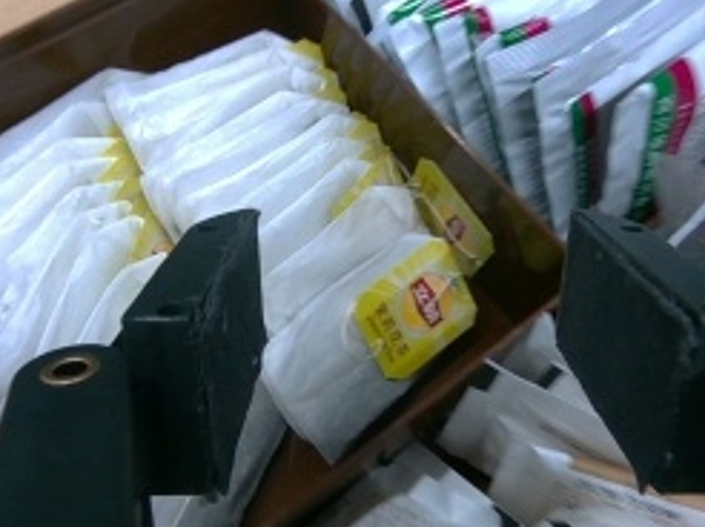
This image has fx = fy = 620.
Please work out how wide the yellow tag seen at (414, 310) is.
Roughly 31 mm
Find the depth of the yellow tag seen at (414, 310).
Roughly 159 mm
